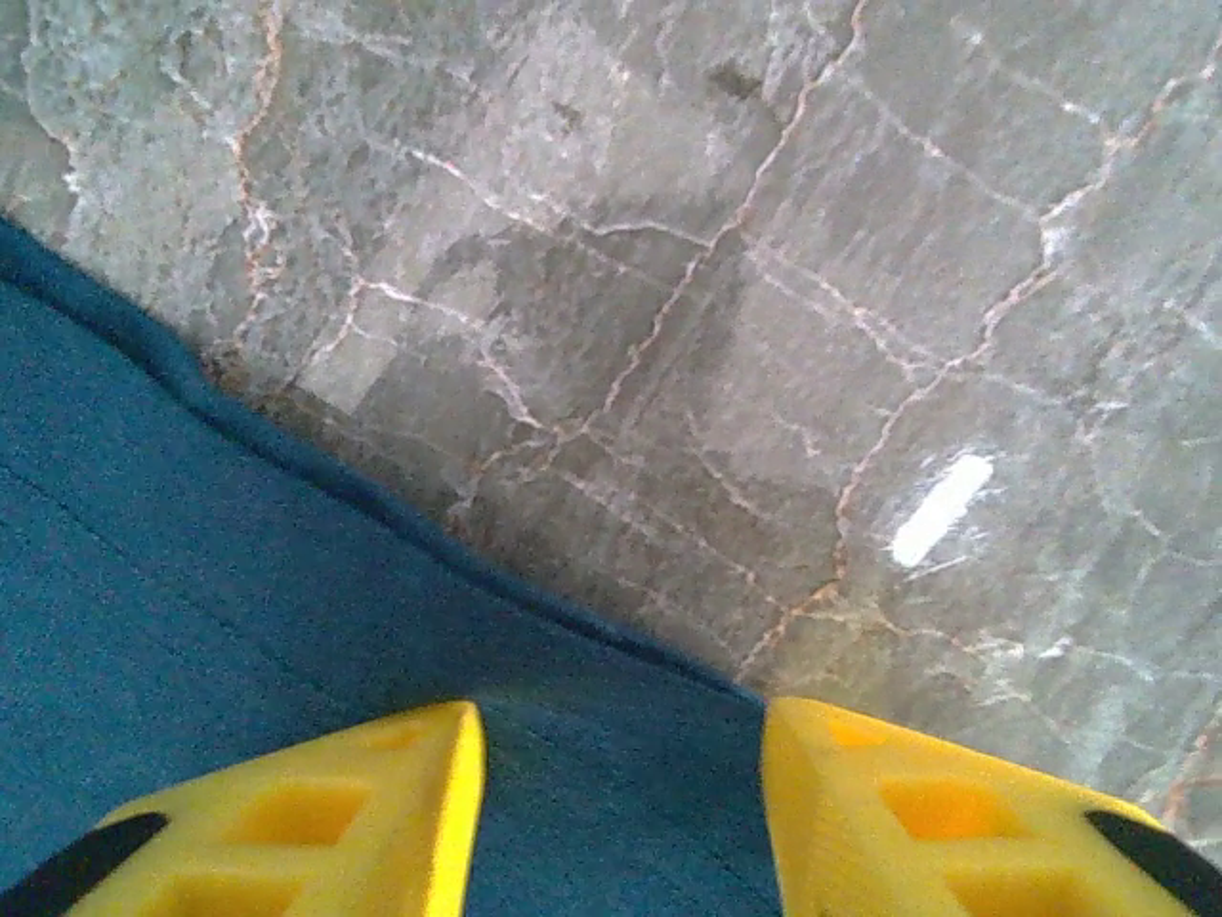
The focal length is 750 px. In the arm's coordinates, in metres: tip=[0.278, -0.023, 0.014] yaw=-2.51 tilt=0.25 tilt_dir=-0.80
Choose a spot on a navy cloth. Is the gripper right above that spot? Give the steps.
Navy cloth: at (222, 600)
Where the gripper would land: (622, 730)
Error right in the picture ≈ -0.049 m
Error up in the picture ≈ 0.018 m
Picture right, in the arm's axes = (cos(yaw), sin(yaw)) = (cos(-2.51), sin(-2.51)) = (-0.807, -0.590)
Picture up, in the arm's axes = (-sin(yaw), cos(yaw)) = (0.590, -0.807)
Move = error right × picture right + error up × picture up = -0.049 × (-0.807, -0.590) + 0.018 × (0.590, -0.807) = (0.050, 0.014) m
Goal = tip + move = (0.278, -0.023) + (0.050, 0.014) = (0.328, -0.009) m
Distance to move = √(0.050² + 0.014²) = 0.052 m
Lined up (within 0.02 m)? 0.052 ≥ 0.02, so no
